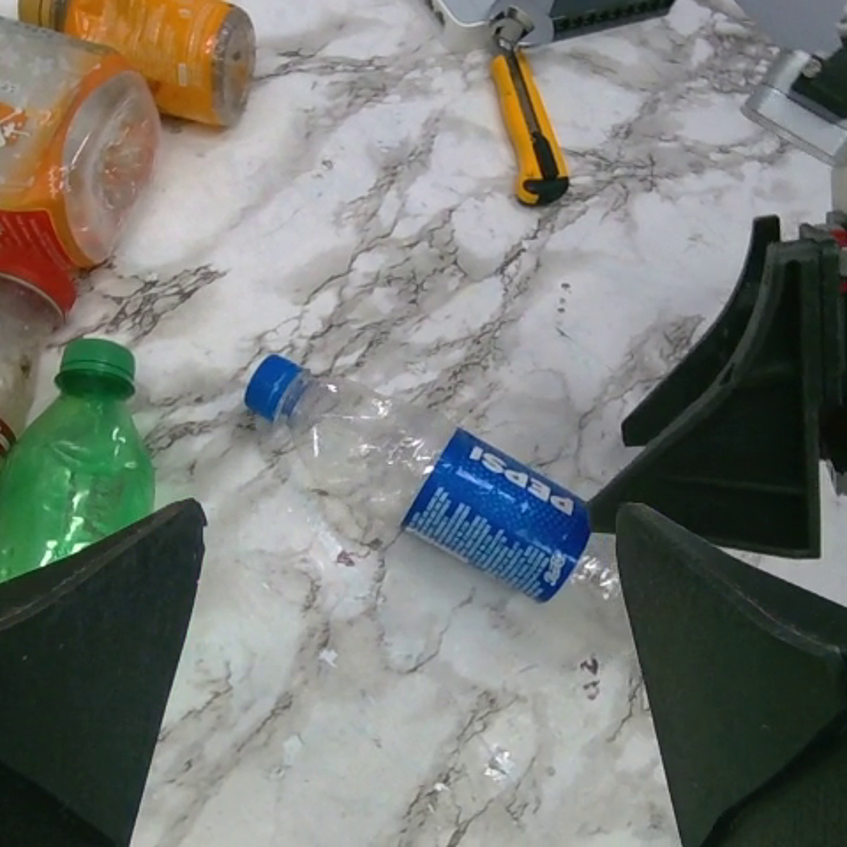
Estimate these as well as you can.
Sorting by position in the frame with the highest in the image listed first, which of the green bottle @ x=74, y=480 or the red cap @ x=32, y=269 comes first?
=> The red cap
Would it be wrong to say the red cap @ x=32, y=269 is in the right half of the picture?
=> Yes
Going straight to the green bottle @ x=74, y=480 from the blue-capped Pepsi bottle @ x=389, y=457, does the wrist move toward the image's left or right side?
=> Left
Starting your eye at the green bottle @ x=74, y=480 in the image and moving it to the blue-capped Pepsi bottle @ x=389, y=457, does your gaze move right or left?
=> Right
